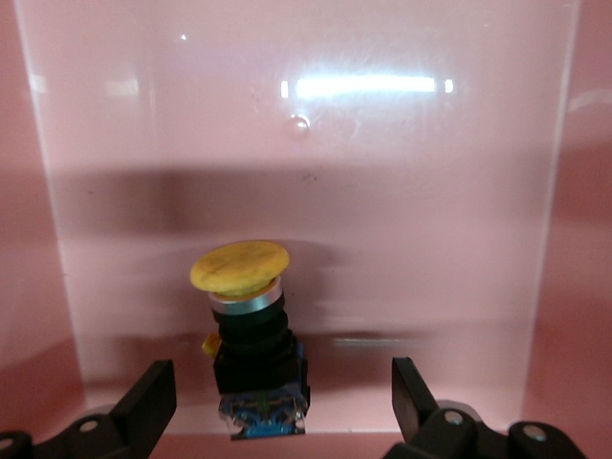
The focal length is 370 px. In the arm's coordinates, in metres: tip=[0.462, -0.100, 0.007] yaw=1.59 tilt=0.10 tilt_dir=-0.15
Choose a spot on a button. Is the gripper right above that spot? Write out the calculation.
Button: pixel (251, 335)
Going straight down, the gripper lands at: (283, 365)
Error right in the picture ~ -0.012 m
Error up in the picture ~ 0.023 m
Picture right, in the arm's axes = (cos(yaw), sin(yaw)) = (cos(1.59), sin(1.59)) = (-0.019, 1.000)
Picture up, in the arm's axes = (-sin(yaw), cos(yaw)) = (-1.000, -0.019)
Move = error right * picture right + error up * picture up = -0.012 * (-0.019, 1.000) + 0.023 * (-1.000, -0.019) = (-0.023, -0.012) m
Target = tip + move = (0.462, -0.100) + (-0.023, -0.012) = (0.439, -0.112) m
Distance to move = sqrt((-0.023)**2 + (-0.012)**2) = 0.026 m
Lined up (within 0.02 m)? 0.026 >= 0.02, so no
